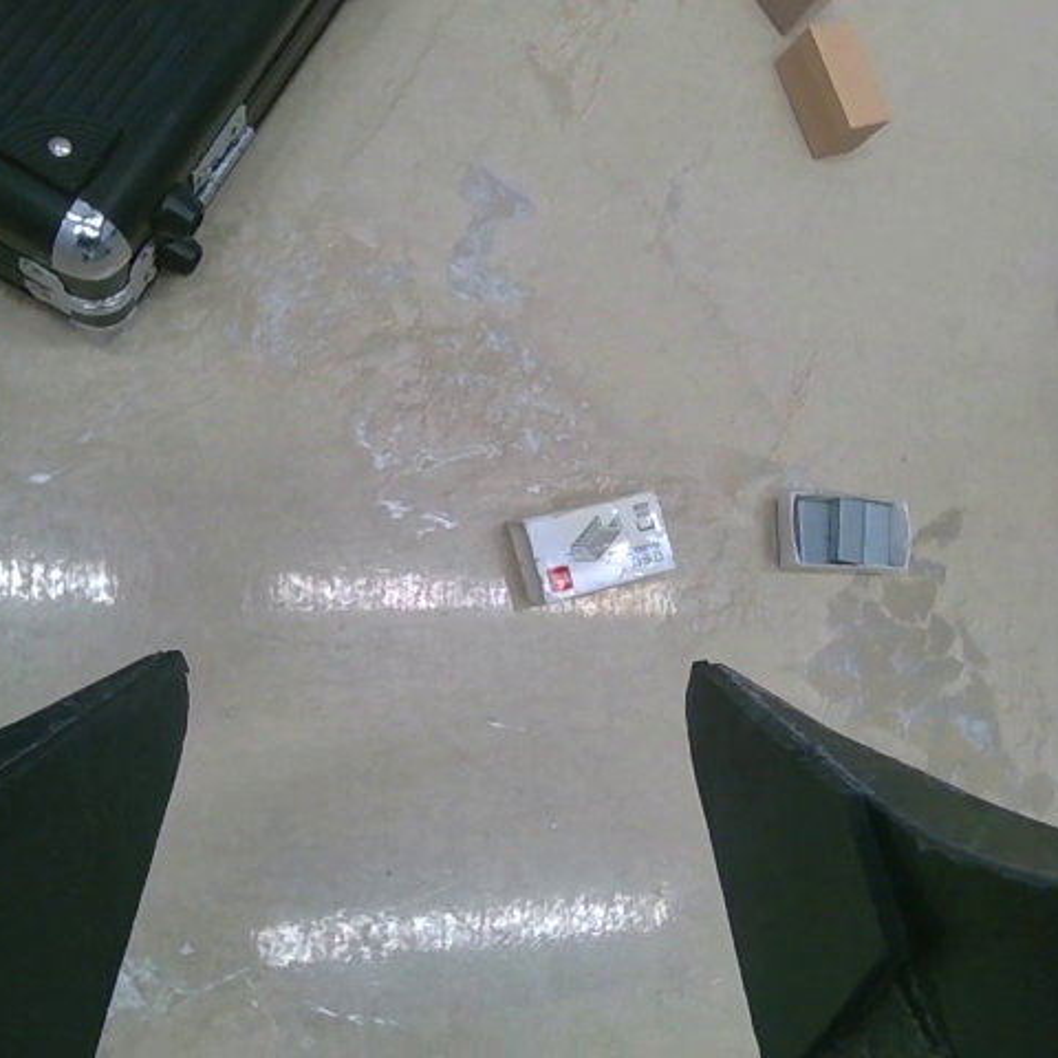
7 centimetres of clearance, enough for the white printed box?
Yes
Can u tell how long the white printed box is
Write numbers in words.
Six centimetres
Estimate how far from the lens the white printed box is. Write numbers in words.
Thirty-one centimetres
